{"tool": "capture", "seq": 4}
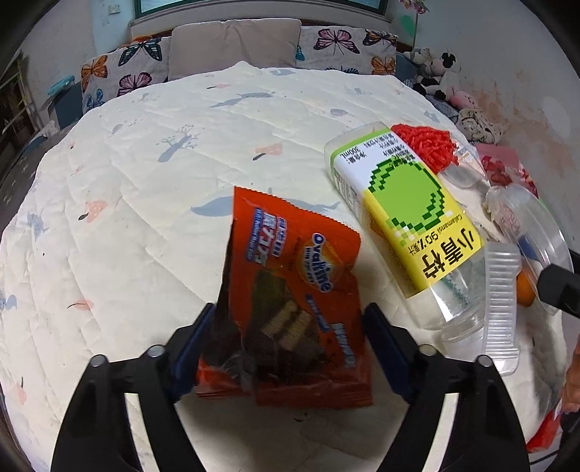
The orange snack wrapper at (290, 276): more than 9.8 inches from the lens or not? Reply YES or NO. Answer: NO
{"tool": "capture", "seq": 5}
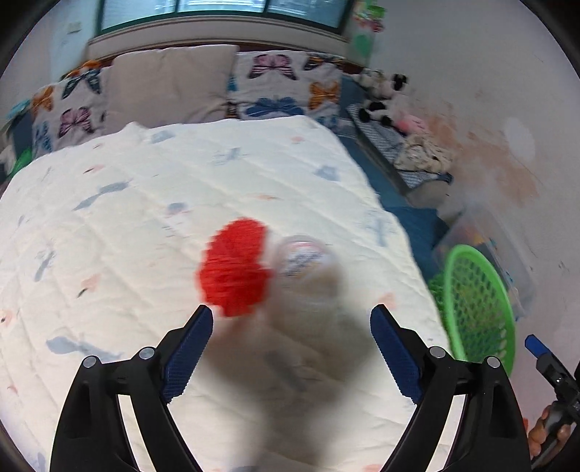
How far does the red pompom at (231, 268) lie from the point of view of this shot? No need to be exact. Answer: 6 inches
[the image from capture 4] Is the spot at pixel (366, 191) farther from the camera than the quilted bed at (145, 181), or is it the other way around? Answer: the quilted bed at (145, 181)
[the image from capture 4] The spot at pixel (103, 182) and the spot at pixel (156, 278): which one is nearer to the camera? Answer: the spot at pixel (156, 278)
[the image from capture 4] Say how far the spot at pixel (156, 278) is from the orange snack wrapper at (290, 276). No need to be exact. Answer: 3 inches
